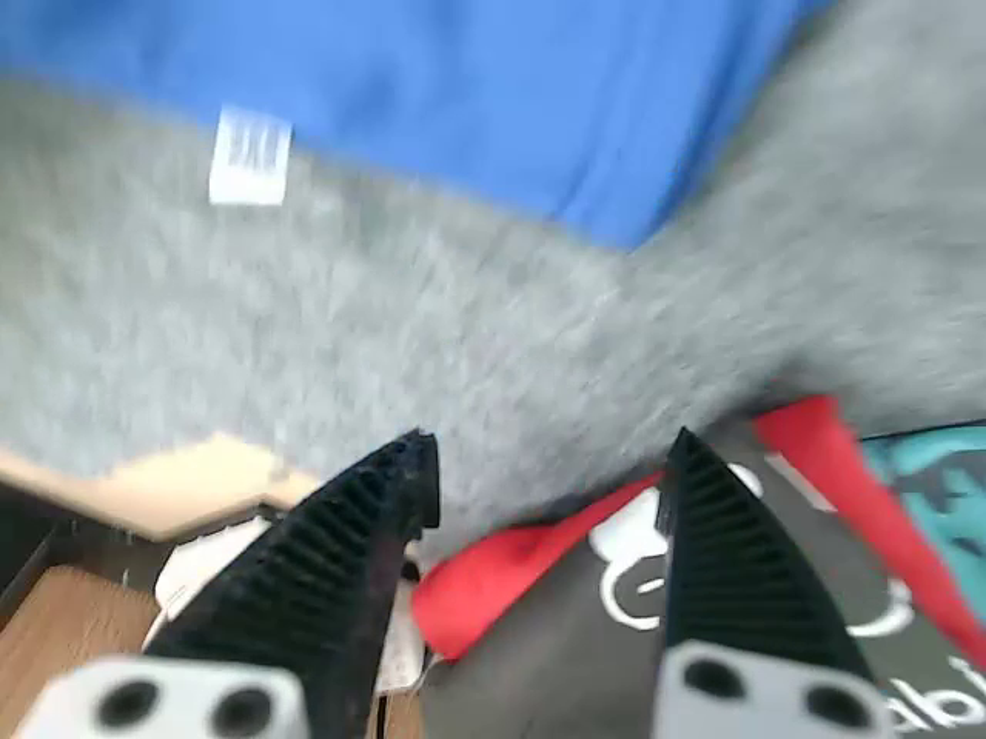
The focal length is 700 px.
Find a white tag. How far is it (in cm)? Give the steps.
Location: (250, 159)
Edge pixels: (244, 204), (256, 113)
Size in the image = sqrt((256 - 244)^2 + (204 - 113)^2) = 92 px
Physical size ≈ 2.4 cm
Depth = focal length * physical size / size in the image = 700 * 2.4 / 92 = 18.3 cm
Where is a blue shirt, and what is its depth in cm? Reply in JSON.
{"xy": [464, 79], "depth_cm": 15.4}
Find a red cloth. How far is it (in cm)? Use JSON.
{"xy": [493, 578], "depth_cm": 21.3}
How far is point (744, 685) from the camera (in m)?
0.08
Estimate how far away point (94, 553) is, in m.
0.29
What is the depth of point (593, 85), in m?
0.15
